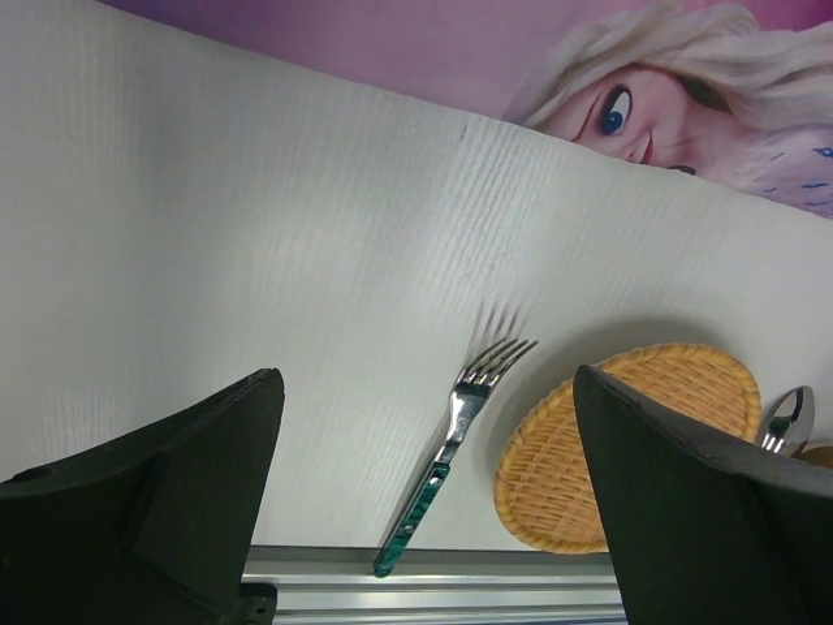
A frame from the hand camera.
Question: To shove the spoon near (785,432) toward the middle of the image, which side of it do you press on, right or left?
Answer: right

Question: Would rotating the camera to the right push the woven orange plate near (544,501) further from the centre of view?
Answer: no

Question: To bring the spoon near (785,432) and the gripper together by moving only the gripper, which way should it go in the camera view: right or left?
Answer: right

